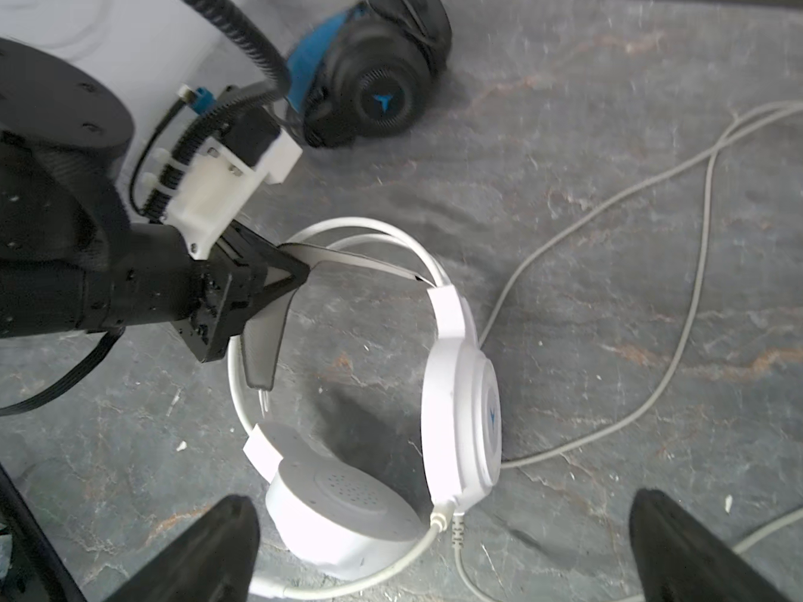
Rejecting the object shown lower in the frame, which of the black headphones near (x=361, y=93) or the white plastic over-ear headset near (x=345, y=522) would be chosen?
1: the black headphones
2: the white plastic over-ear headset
1
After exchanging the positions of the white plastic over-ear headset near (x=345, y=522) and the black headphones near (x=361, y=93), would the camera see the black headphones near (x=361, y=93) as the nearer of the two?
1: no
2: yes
2
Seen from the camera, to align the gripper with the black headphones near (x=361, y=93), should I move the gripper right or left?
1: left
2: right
1
